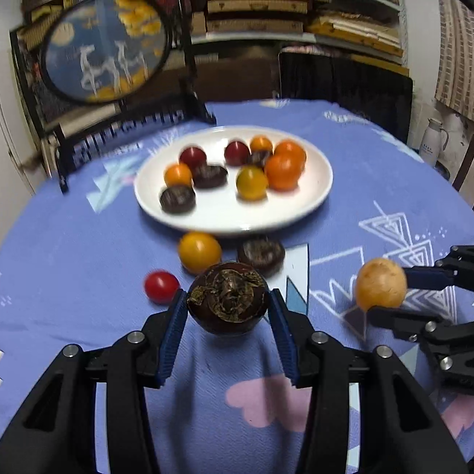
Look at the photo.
the dark chestnut @ <228, 303> depth: 10 centimeters
depth to the tabletop @ <66, 274>: 22 centimeters
grip width for the dark chestnut @ <228, 303>: 4 centimeters
distance the tabletop @ <66, 274> to the dark chestnut @ <228, 303>: 22 centimeters
